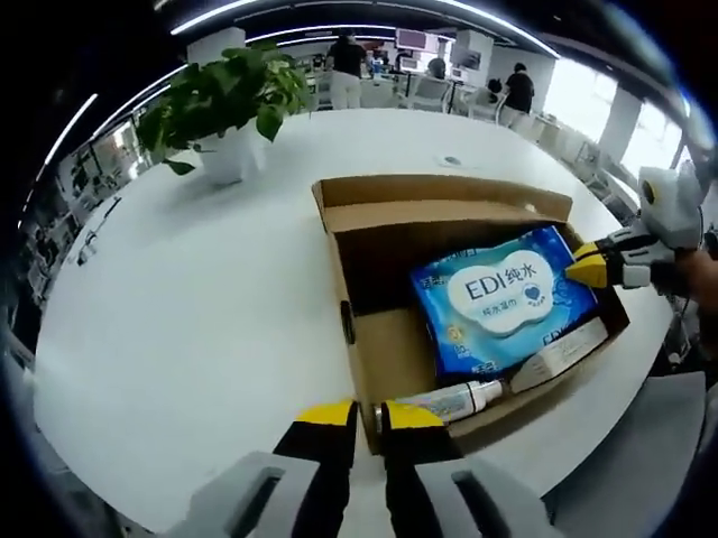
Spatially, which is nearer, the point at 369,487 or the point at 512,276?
the point at 369,487

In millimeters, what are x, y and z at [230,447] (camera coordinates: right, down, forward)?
(-130, 146, 155)

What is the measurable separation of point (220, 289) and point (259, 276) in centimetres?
5.6

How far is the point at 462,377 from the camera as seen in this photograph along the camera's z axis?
17.3 centimetres

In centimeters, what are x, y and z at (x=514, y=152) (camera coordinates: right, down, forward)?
(48.9, -47.1, 59.1)

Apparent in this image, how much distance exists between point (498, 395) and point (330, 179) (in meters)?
0.316

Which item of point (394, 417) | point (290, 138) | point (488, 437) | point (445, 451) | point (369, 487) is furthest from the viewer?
point (290, 138)

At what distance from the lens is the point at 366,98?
6.916ft

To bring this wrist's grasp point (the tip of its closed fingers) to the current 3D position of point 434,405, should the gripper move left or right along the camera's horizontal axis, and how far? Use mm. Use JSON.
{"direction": "right", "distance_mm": 52}

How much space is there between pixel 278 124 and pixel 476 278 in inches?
14.68

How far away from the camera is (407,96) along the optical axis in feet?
6.247

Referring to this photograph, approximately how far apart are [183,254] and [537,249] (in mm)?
476

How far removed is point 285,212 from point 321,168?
5.97 inches

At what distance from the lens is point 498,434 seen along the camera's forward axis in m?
0.170

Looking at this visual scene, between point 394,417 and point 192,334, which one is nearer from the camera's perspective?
point 394,417

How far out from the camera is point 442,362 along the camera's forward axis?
0.175 m

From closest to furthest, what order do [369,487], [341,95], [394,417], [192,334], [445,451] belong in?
1. [445,451]
2. [394,417]
3. [369,487]
4. [192,334]
5. [341,95]

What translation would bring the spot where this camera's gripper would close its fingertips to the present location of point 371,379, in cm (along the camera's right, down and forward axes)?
(0.4, 2.7, 7.5)

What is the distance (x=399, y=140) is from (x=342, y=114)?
1.155 ft

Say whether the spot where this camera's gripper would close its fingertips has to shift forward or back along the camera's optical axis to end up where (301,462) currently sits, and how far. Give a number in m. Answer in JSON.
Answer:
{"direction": "back", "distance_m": 0.070}

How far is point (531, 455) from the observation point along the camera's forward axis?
5.96 inches

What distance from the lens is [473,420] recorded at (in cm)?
14.8

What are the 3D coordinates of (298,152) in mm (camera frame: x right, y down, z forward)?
(-169, -327, 471)

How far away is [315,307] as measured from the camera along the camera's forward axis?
244 mm

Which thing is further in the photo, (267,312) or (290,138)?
(290,138)

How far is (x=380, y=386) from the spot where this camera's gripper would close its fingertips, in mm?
79

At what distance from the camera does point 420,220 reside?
18.9 cm
